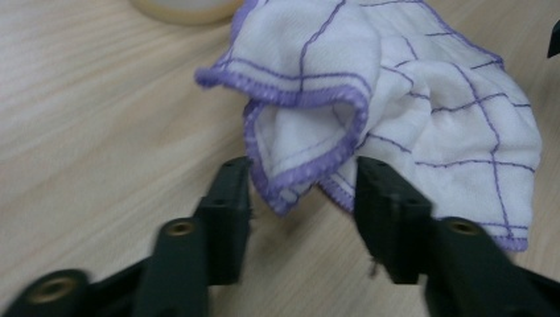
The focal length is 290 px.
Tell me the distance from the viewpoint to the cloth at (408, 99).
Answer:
Somewhere near 6.2 inches.
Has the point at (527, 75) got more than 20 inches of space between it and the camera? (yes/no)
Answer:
no
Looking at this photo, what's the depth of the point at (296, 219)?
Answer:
Roughly 4.8 inches.
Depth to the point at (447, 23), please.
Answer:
About 9.9 inches from the camera.
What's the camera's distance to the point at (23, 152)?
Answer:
The camera is 4.4 inches from the point at (23, 152).
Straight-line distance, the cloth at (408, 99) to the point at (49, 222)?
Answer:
Just about 6.8 inches.
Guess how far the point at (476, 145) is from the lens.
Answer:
The depth is 6.0 inches.
